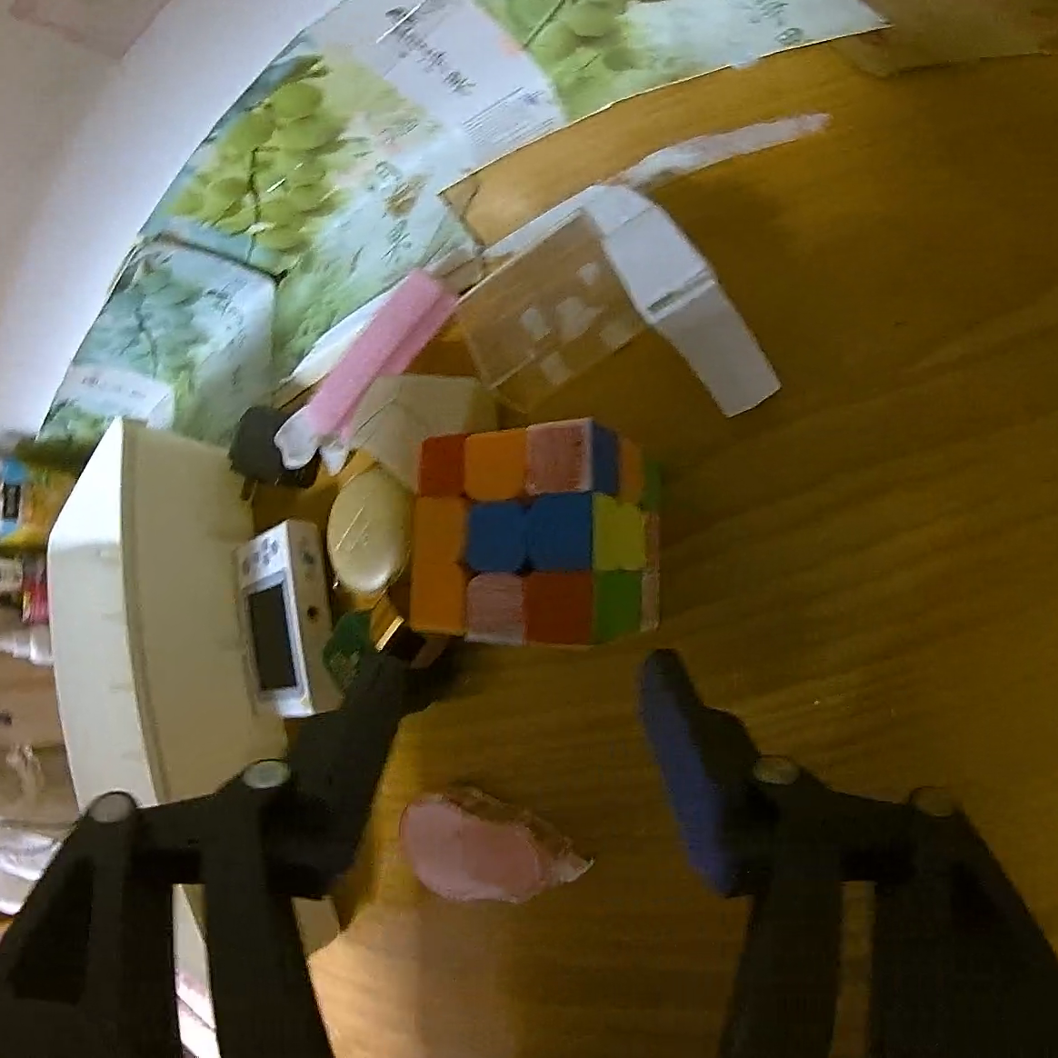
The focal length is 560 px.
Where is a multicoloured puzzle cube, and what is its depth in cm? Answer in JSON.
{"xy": [537, 534], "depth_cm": 13.4}
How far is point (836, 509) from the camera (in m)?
0.146
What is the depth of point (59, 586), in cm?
34.4
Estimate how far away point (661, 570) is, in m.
0.174
